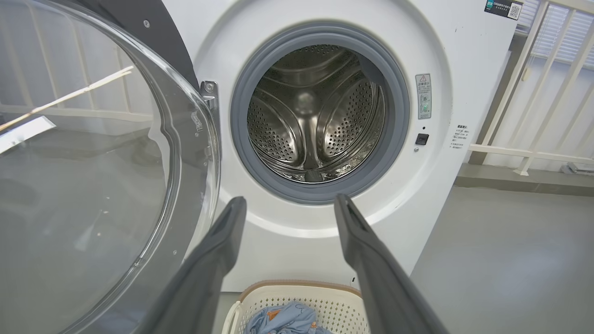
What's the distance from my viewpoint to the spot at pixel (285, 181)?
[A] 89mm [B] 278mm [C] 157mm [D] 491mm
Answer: [D]
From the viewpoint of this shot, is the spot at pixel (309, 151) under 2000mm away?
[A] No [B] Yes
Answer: [B]
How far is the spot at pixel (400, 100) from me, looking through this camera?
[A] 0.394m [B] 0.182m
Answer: [A]
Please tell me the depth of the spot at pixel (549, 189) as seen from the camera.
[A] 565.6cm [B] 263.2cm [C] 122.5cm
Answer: [C]
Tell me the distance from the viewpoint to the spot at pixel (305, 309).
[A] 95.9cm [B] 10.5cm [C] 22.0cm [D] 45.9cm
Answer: [D]
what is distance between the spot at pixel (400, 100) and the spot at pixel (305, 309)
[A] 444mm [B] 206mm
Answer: [A]
